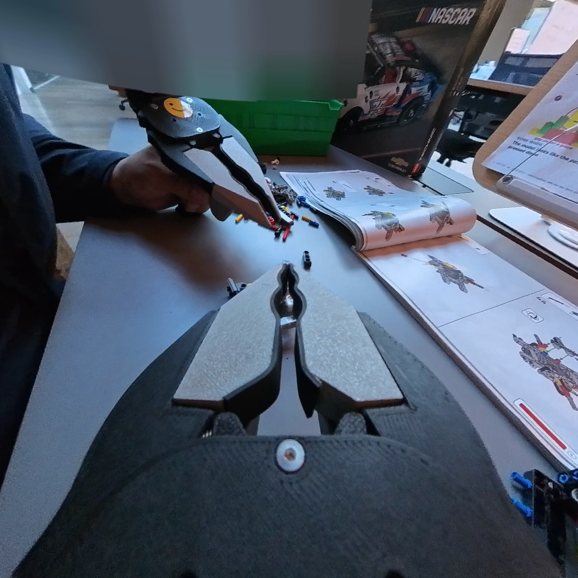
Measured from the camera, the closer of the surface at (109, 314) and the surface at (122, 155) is the surface at (109, 314).
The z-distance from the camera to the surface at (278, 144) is 0.528 meters.
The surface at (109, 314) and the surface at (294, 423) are 0.179 meters apart.
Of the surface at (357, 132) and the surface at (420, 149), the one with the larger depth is the surface at (357, 132).
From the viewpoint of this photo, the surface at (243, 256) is 0.284 meters away.
